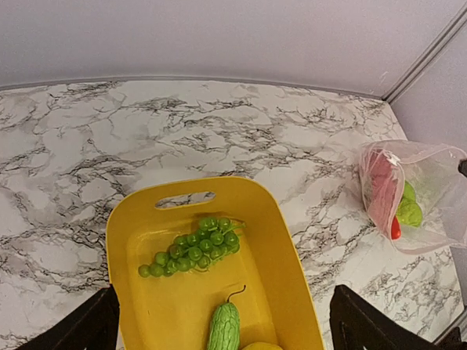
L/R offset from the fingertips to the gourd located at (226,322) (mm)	right by 5
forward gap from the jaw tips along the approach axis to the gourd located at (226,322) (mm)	132
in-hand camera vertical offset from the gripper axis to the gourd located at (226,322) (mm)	down by 226
